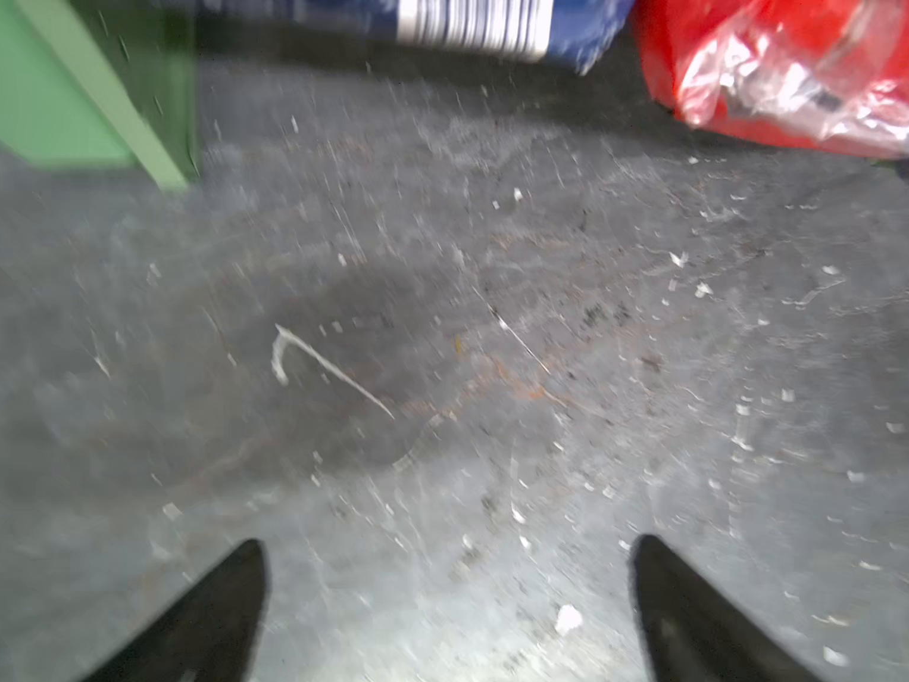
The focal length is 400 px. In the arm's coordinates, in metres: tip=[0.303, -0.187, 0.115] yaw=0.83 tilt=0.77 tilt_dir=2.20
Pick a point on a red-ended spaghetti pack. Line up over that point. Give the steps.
Red-ended spaghetti pack: pixel (782, 72)
Spot straight below the gripper: (405, 518)
Error right in the image: about 0.076 m
Error up in the image: about 0.107 m
Image right, in the arm's axes = (cos(yaw), sin(yaw)) = (cos(0.83), sin(0.83)) = (0.675, 0.738)
Image up, in the arm's axes = (-sin(yaw), cos(yaw)) = (-0.738, 0.675)
Move = error right * image right + error up * image up = 0.076 * (0.675, 0.738) + 0.107 * (-0.738, 0.675) = (-0.028, 0.128) m
New position = tip + move = (0.303, -0.187) + (-0.028, 0.128) = (0.275, -0.059) m
Distance to move = sqrt((-0.028)^2 + 0.128^2) = 0.131 m
Lined up already (within 0.02 m)? 0.131 >= 0.02, so no
